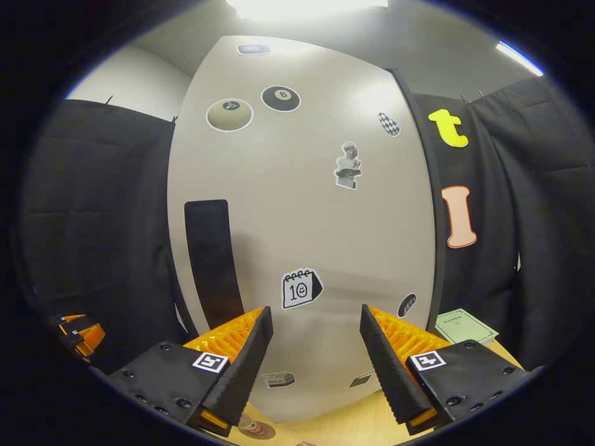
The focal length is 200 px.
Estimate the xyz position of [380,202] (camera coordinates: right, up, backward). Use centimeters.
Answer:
(10.0, 2.9, -22.0)

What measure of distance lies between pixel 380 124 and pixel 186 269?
0.986ft

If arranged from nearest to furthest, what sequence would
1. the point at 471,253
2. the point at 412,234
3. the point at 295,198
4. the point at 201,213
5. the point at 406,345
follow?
the point at 406,345 < the point at 201,213 < the point at 295,198 < the point at 412,234 < the point at 471,253

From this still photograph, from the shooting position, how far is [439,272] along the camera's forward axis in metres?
0.26

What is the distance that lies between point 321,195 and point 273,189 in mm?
49

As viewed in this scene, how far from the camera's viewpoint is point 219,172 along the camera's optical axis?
0.15 m

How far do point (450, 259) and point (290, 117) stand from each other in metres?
0.87

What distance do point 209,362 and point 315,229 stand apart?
15.2 cm

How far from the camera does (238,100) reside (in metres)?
0.16

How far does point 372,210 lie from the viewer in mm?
214

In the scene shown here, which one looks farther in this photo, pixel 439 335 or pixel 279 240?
pixel 439 335

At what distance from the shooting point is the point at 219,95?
5.87 inches

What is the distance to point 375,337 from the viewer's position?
97 mm

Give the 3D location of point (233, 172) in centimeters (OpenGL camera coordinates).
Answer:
(-5.5, 4.9, -15.8)

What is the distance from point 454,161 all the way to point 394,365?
99.1cm

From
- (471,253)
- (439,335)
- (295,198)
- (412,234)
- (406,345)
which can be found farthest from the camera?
(471,253)

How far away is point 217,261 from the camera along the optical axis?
148 mm

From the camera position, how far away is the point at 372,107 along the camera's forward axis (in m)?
0.23

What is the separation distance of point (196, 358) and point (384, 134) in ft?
1.04

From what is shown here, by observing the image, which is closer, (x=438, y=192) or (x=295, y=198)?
(x=295, y=198)

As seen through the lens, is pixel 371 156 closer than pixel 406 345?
No

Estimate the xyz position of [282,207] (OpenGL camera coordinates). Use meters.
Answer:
(-0.013, 0.016, -0.175)

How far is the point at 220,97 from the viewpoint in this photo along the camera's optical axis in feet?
0.49
